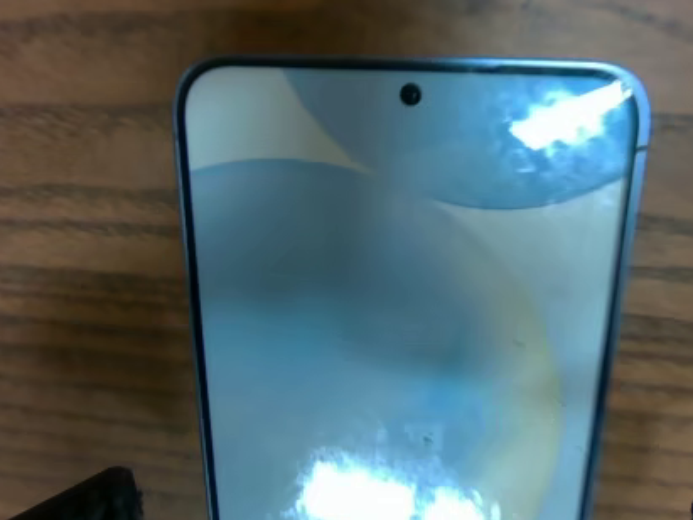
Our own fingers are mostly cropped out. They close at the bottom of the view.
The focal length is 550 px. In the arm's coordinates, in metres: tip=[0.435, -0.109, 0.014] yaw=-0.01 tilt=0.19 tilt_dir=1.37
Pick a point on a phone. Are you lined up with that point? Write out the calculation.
Phone: at (410, 191)
Spot straight below the gripper: (399, 459)
Offset right in the image ≈ 0.001 m
Offset up in the image ≈ 0.052 m
Image right, in the arm's axes = (cos(yaw), sin(yaw)) = (cos(-0.01), sin(-0.01)) = (1.000, -0.010)
Image up, in the arm's axes = (-sin(yaw), cos(yaw)) = (0.010, 1.000)
Move = offset right × image right + offset up × image up = 0.001 × (1.000, -0.010) + 0.052 × (0.010, 1.000) = (0.002, 0.052) m
Target = tip + move = (0.435, -0.109) + (0.002, 0.052) = (0.437, -0.057) m
Distance to move = √(0.002² + 0.052²) = 0.052 m
Lined up (within 0.02 m)? 0.052 ≥ 0.02, so no
